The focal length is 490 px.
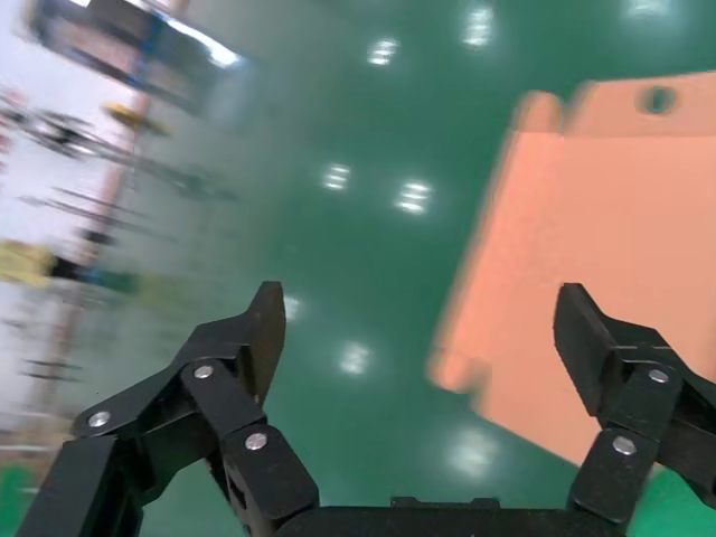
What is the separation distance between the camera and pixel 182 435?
0.109 meters

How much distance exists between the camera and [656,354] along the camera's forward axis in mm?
114

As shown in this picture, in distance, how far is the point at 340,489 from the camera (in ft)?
1.840

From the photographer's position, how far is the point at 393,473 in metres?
0.510

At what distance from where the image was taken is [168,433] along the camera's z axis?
10.6 centimetres

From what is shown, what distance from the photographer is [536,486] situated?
15.36 inches
